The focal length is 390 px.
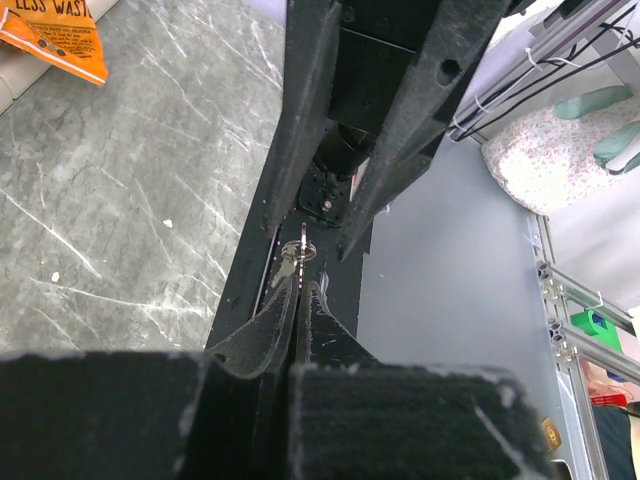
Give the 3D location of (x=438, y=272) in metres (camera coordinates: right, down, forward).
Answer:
(0.173, 0.043, 0.564)

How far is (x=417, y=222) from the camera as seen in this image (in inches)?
23.19

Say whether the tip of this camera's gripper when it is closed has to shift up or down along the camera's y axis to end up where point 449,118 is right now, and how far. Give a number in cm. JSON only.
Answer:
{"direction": "up", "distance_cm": 7.1}

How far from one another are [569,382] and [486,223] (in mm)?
288

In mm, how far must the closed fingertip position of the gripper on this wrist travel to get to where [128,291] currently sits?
248

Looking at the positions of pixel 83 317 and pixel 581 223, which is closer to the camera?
pixel 83 317

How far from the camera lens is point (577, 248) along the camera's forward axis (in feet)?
3.644

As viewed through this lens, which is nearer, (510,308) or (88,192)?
(88,192)

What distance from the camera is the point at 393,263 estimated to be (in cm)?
52.1

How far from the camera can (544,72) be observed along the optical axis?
2.105 feet

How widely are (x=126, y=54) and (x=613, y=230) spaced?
3.822 feet

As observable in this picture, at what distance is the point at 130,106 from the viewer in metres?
0.420

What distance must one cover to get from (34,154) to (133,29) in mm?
219

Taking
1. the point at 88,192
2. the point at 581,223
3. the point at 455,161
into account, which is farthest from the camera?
the point at 581,223

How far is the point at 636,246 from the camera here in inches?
41.49

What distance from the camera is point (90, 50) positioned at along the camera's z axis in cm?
35.1

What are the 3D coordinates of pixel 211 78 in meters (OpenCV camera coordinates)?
(-0.138, -0.211, 0.502)

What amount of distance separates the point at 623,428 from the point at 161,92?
1017 millimetres

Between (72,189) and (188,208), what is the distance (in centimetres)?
10.4

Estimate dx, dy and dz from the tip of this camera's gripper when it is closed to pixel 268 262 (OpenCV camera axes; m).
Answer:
(-0.048, 0.004, 0.277)

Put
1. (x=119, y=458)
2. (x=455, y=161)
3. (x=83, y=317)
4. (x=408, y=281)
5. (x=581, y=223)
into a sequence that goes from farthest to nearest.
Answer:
1. (x=581, y=223)
2. (x=455, y=161)
3. (x=408, y=281)
4. (x=83, y=317)
5. (x=119, y=458)

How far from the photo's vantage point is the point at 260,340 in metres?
0.088

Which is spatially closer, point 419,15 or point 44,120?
point 419,15

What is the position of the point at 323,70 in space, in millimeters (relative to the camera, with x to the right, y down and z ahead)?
(2, -66, 149)

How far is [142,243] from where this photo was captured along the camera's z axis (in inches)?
14.27

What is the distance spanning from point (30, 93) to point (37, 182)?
9.9 cm

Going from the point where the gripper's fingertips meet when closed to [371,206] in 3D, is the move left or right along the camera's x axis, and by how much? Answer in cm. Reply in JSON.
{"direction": "right", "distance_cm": 2.6}
